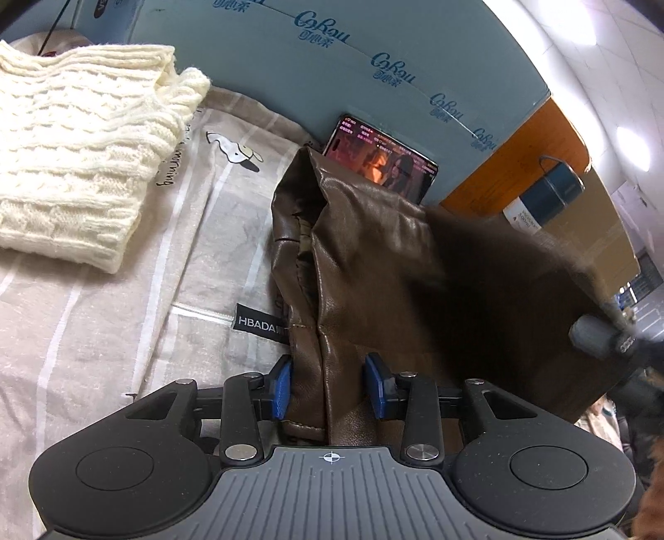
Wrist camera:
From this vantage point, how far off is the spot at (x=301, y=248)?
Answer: 16.0cm
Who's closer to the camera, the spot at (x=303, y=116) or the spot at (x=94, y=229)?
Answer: the spot at (x=94, y=229)
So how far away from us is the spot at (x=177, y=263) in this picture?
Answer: 15.9cm
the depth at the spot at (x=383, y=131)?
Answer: 31.7cm
